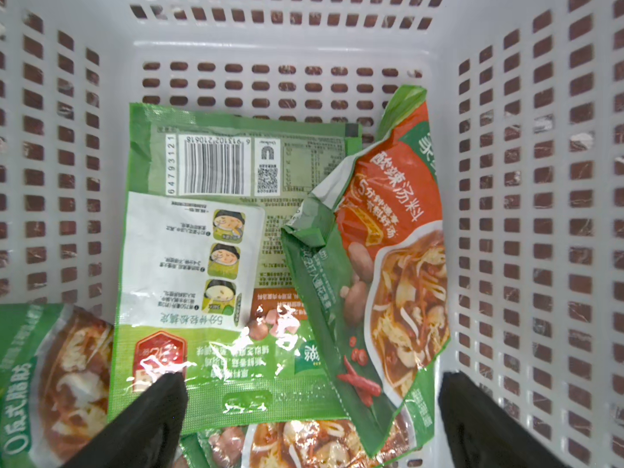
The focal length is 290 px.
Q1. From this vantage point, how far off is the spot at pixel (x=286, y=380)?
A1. 16.3 cm.

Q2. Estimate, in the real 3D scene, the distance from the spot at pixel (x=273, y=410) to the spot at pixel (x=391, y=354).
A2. 7.0 cm or so.

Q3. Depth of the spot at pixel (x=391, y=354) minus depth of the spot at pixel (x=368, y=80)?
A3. Around -2.5 cm, I think.

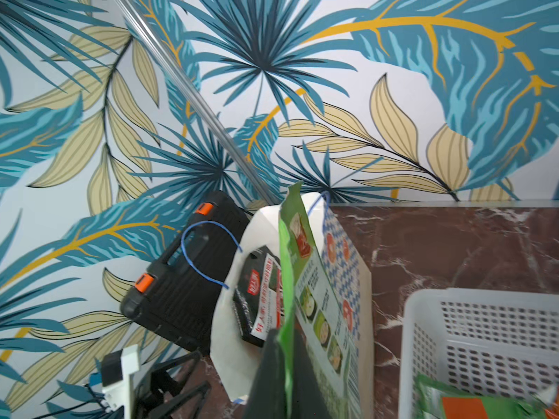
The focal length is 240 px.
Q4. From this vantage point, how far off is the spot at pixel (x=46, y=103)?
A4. 55.4 cm.

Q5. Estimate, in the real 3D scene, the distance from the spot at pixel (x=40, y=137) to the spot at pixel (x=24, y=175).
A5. 8.6 cm or so.

